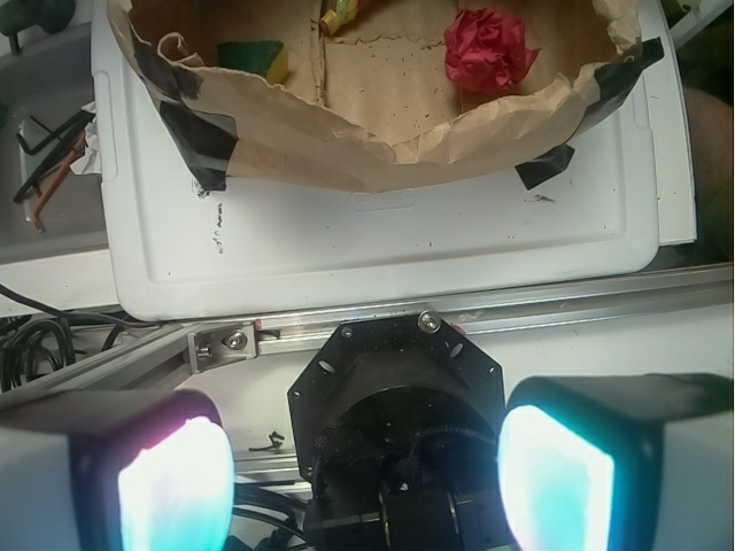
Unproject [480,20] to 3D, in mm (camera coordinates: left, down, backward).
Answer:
(-77, -152, -210)

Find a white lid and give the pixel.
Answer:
(379, 247)

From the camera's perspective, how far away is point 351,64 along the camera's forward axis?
0.268 m

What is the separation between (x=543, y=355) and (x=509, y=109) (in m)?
0.229

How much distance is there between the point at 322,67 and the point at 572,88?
18.0 cm

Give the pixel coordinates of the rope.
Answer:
[340,15]

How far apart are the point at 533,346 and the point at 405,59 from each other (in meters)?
0.245

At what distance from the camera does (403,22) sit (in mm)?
268

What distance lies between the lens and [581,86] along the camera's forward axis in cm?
14.6

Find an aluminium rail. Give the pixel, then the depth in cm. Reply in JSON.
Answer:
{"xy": [461, 316], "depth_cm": 30.4}

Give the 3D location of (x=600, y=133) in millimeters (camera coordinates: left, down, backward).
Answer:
(-204, -119, -294)

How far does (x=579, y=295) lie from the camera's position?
11.74 inches

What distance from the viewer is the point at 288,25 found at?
266mm

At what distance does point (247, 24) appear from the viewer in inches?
10.46

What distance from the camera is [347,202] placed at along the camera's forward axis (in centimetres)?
30.4

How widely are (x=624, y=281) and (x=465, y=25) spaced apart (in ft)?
0.765

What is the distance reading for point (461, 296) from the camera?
29.9 cm
